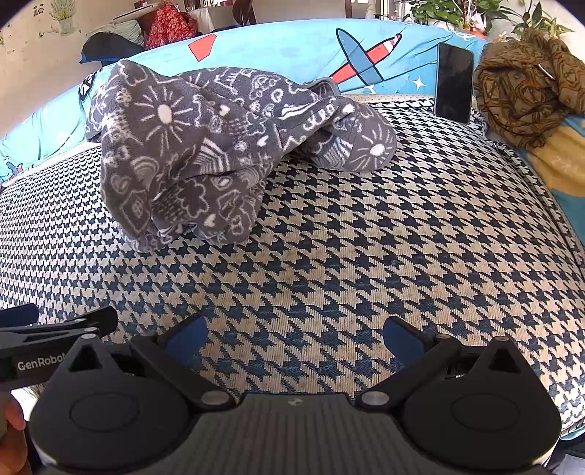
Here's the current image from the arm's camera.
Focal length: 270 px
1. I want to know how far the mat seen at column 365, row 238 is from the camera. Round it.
about 9 in
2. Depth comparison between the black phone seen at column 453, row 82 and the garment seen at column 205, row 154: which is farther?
the black phone
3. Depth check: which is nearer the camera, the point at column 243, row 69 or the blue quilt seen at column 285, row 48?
the point at column 243, row 69
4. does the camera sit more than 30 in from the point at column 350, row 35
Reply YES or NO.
NO
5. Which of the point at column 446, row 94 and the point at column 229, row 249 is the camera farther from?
the point at column 446, row 94
